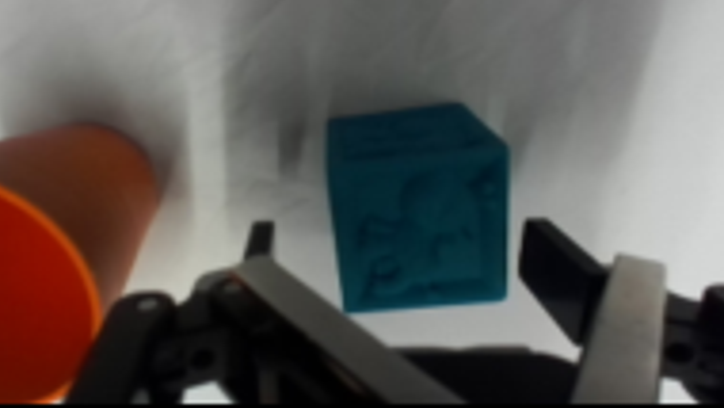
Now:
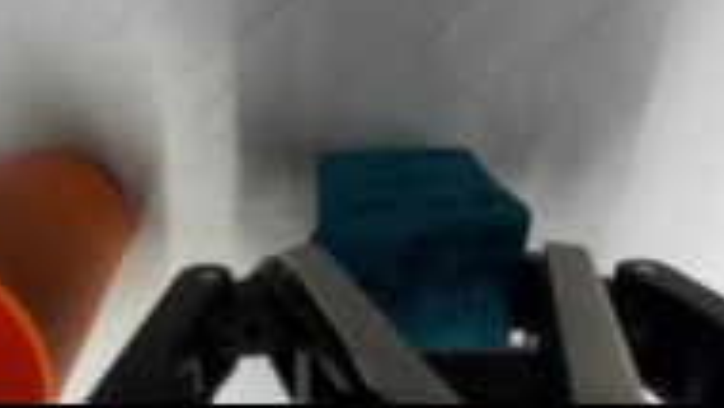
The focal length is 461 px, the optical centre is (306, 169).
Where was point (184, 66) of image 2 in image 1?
[205, 43]
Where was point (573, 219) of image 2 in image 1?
[569, 182]
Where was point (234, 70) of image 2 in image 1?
[251, 46]
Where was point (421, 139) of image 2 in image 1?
[425, 108]
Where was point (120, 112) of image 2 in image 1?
[146, 87]
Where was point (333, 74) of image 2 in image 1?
[343, 48]
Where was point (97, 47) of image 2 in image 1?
[125, 27]
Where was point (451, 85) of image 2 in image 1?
[453, 57]
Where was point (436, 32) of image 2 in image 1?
[438, 7]
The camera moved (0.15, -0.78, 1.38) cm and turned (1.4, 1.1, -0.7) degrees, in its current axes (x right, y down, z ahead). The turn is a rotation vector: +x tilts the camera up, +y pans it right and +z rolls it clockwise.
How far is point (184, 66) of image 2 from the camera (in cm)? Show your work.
In image 1: (205, 43)
Lens distortion: small
Without the rotation = (205, 43) rotated by (-1.4, -1.1, 0.7) degrees = (198, 53)
Disparity in x = 198 - 184 = 14 px
Pixels from centre = 198 - 306 = -108 px
Depth = (focal length * move right - pixels from centre * move ahead) / disparity = (461 * 0.15 - (-108) * 1.38) / 14 = (69.15 - (-149.04)) / 14 = 218.19 / 14 = 15.6 cm
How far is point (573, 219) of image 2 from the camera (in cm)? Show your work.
In image 1: (569, 182)
Lens distortion: small
Without the rotation = (569, 182) rotated by (-1.4, -1.1, 0.7) degrees = (557, 196)
Disparity in y = 196 - 219 = -23 px
Pixels from centre = 196 - 169 = 27 px
Depth = (focal length * move down - pixels from centre * move ahead) / disparity = (461 * (-0.78) - 27 * 1.38) / (-23) = (-359.58 - 37.26) / (-23) = -396.84 / (-23) = 17.3 cm
